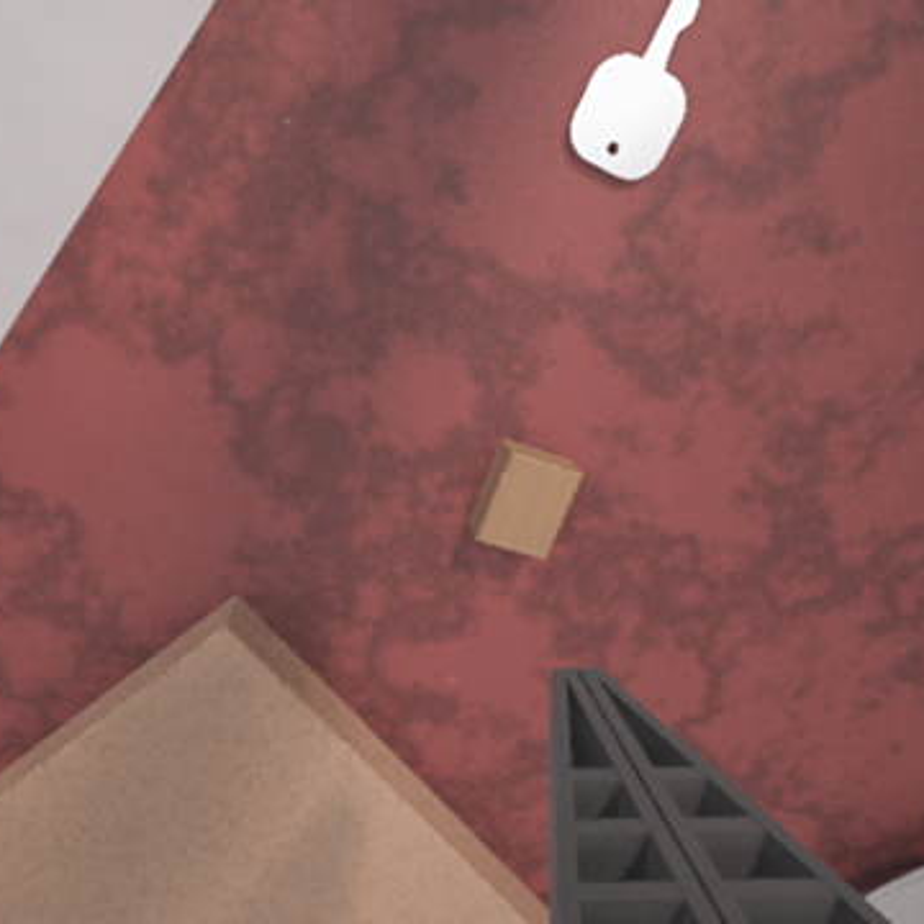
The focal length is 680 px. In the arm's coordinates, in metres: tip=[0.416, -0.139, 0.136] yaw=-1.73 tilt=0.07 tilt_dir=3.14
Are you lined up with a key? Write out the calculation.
Key: at (632, 106)
Where the gripper would land: (472, 489)
Offset right in the image ≈ 0.039 m
Offset up in the image ≈ 0.112 m
Image right, in the arm's axes = (cos(yaw), sin(yaw)) = (cos(-1.73), sin(-1.73)) = (-0.159, -0.987)
Image up, in the arm's axes = (-sin(yaw), cos(yaw)) = (0.987, -0.159)
Move = offset right × image right + offset up × image up = 0.039 × (-0.159, -0.987) + 0.112 × (0.987, -0.159) = (0.104, -0.056) m
New position = tip + move = (0.416, -0.139) + (0.104, -0.056) = (0.520, -0.195) m
Length of the move = √(0.104² + (-0.056)²) = 0.118 m
Lined up (within 0.02 m)? 0.118 ≥ 0.02, so no
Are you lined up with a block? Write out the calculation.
Block: at (524, 499)
Where the gripper would land: (472, 489)
Offset right in the image ≈ 0.014 m
Offset up in the image ≈ 0.002 m
Image right, in the arm's axes = (cos(yaw), sin(yaw)) = (cos(-1.73), sin(-1.73)) = (-0.159, -0.987)
Image up, in the arm's axes = (-sin(yaw), cos(yaw)) = (0.987, -0.159)
Move = offset right × image right + offset up × image up = 0.014 × (-0.159, -0.987) + 0.002 × (0.987, -0.159) = (0.000, -0.014) m
New position = tip + move = (0.416, -0.139) + (0.000, -0.014) = (0.416, -0.153) m
Length of the move = √(0.000² + (-0.014)²) = 0.014 m
Lined up (within 0.02 m)? 0.014 < 0.02, so yes
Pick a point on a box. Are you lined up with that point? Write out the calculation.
Box: at (214, 809)
Where the gripper would land: (472, 489)
Offset right in the image ≈ -0.088 m
Offset up in the image ≈ -0.108 m
Image right, in the arm's axes = (cos(yaw), sin(yaw)) = (cos(-1.73), sin(-1.73)) = (-0.159, -0.987)
Image up, in the arm's axes = (-sin(yaw), cos(yaw)) = (0.987, -0.159)
Move = offset right × image right + offset up × image up = -0.088 × (-0.159, -0.987) + (-0.108) × (0.987, -0.159) = (-0.093, 0.104) m
New position = tip + move = (0.416, -0.139) + (-0.093, 0.104) = (0.323, -0.035) m
Length of the move = √((-0.093)² + 0.104²) = 0.140 m
Lined up (within 0.02 m)? 0.140 ≥ 0.02, so no
